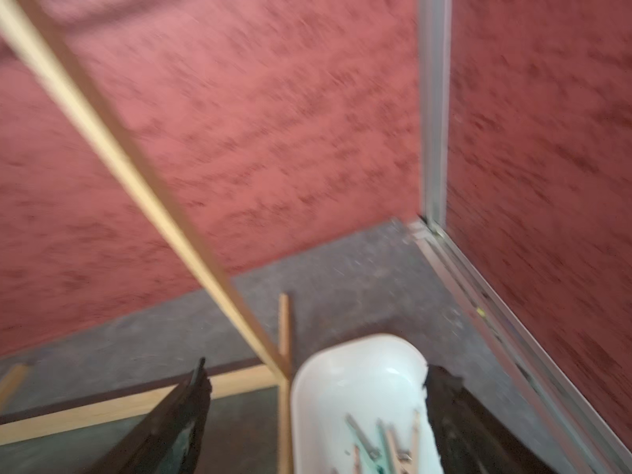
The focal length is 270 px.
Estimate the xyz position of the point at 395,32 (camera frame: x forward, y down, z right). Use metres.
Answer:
(0.397, -0.289, 0.121)

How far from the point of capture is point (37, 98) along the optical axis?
1.204 feet

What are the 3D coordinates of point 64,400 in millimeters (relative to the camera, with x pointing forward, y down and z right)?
(491, 280, -463)

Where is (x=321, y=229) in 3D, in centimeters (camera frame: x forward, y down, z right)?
(58.5, -1.6, 1.3)

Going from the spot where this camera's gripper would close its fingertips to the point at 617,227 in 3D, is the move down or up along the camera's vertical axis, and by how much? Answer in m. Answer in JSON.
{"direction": "up", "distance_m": 0.057}

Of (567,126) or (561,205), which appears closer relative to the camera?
(567,126)

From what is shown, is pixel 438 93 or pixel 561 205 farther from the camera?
pixel 438 93

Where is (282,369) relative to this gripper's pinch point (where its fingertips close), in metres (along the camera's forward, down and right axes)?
(0.278, 0.122, -0.047)

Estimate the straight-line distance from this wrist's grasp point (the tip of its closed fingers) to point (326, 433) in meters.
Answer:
0.308

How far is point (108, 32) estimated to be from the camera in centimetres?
33.9

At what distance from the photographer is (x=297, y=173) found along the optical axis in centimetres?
49.8

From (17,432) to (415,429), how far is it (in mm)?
633

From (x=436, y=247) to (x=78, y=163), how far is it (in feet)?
2.143

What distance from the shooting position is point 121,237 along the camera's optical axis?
0.518m

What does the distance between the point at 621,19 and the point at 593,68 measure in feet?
0.110

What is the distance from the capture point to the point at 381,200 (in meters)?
0.566

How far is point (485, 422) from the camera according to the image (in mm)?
71

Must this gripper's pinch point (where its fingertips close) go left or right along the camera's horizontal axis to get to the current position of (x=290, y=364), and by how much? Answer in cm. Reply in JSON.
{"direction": "left", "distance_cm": 3.9}

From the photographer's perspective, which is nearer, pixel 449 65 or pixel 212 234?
pixel 449 65

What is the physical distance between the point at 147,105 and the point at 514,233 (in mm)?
565

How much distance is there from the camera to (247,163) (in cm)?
47.1

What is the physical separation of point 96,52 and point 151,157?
141mm

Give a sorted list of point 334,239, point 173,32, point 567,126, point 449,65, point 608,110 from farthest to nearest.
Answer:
point 334,239, point 449,65, point 173,32, point 567,126, point 608,110

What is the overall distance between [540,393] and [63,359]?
85.2 centimetres

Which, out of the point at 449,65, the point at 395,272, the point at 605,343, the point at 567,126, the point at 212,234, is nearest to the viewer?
the point at 567,126

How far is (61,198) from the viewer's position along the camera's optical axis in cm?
45.5

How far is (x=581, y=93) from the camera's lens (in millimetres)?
236
